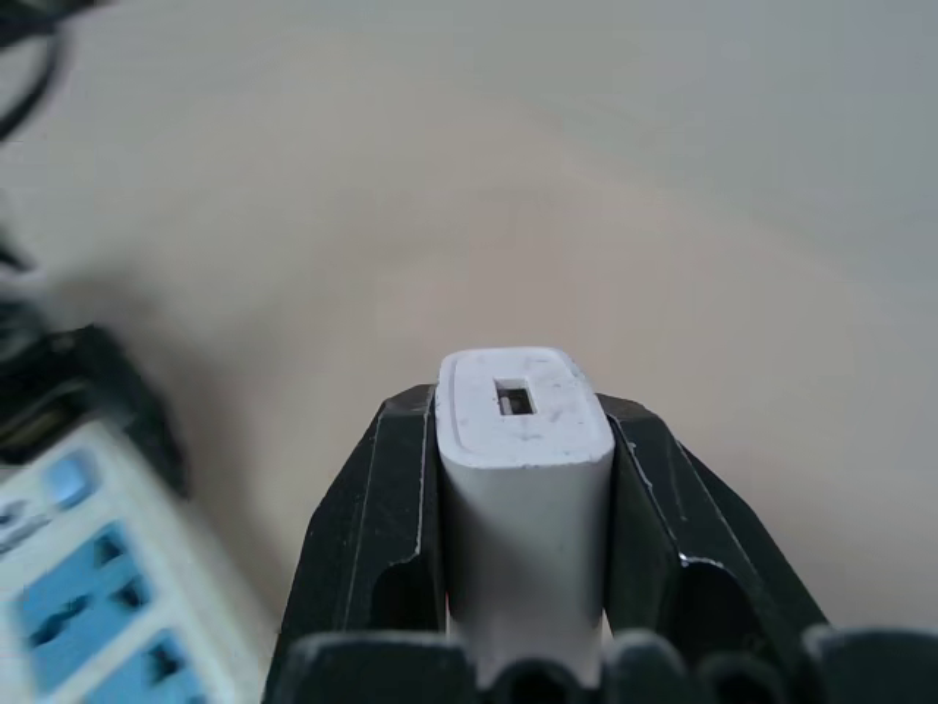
the white charger near (525, 443) / the blue switch near (69, 475) distance	17.6 cm
measured depth of the blue switch near (69, 475)	18.3 cm
width across the blue switch near (69, 475)	1.6 cm
